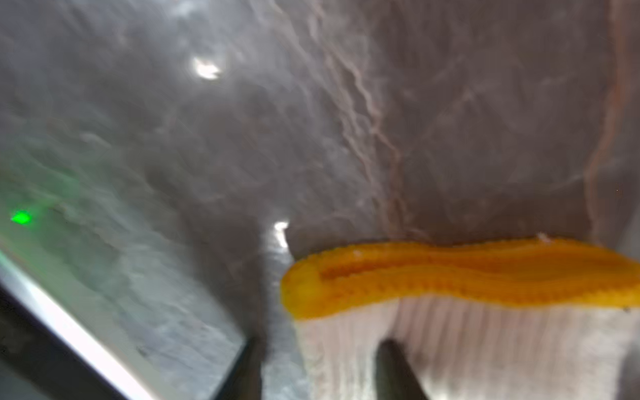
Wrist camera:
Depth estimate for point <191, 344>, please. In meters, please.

0.097 meters

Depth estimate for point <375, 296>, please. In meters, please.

0.072 meters

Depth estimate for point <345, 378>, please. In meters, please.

0.086 meters

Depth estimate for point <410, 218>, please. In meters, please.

0.073 meters

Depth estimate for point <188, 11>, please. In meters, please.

0.050 meters

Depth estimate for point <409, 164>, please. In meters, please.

0.065 meters

